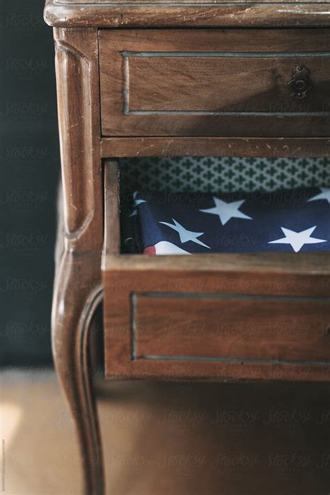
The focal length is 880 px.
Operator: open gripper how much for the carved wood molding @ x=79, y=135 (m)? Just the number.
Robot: 0.038
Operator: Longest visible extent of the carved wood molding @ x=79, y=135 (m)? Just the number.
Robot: 0.219
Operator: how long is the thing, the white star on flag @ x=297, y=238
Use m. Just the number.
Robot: 0.063
